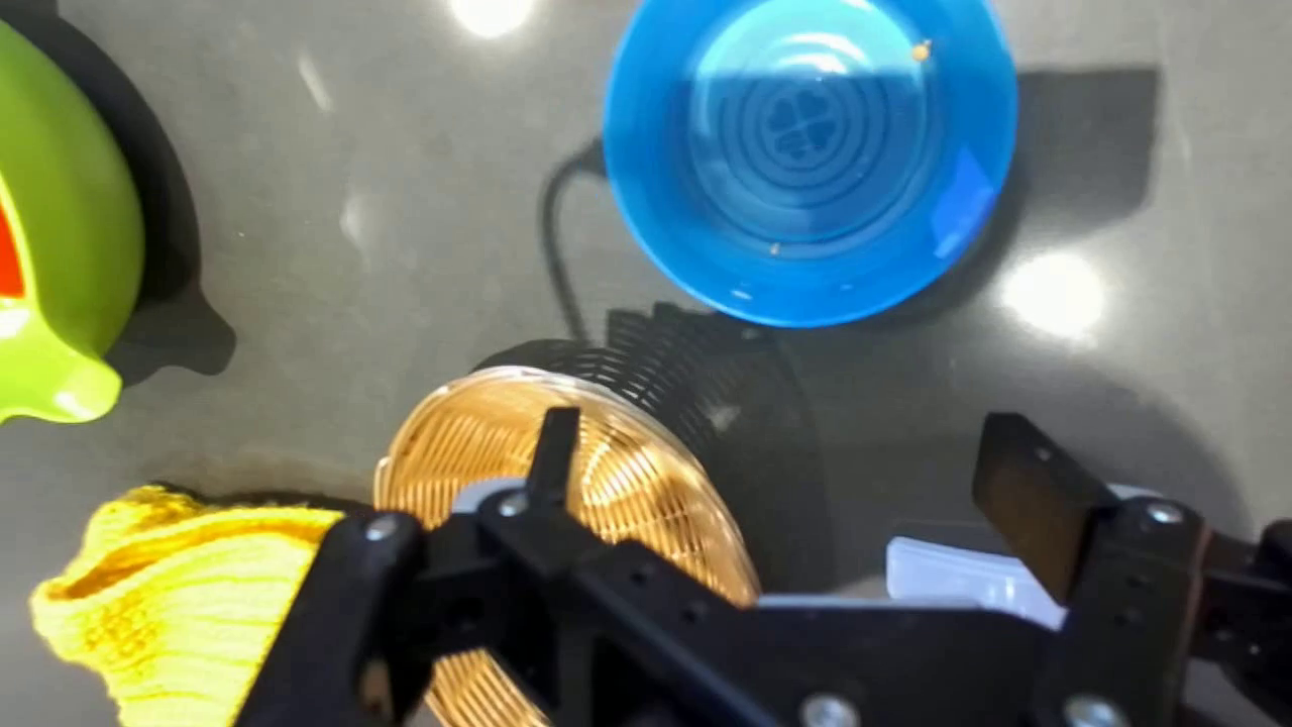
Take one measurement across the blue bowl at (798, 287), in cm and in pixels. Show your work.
Physical span: about 12.3 cm
Edge pixels: (606, 164), (1010, 164)
Span in the image = 1010 - 606 = 404 px
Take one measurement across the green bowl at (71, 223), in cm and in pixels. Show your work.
Physical span: about 14.7 cm
Edge pixels: (72, 83), (72, 422)
Span in the image = 422 - 83 = 339 px
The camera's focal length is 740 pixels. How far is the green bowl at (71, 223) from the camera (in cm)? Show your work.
Distance from the camera = focal length * physical span / span in the image = 740 * 14.7 / 339 = 32.1 cm
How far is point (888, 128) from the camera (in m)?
0.250
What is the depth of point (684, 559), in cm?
33.1
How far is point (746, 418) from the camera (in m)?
0.311
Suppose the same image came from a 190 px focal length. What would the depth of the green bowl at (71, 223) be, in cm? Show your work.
Distance from the camera = focal length * physical span / span in the image = 190 * 14.7 / 339 = 8.2 cm
